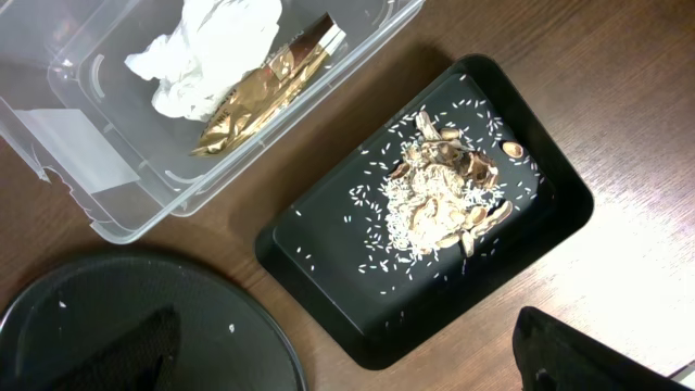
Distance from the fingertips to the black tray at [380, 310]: 30.4 cm.
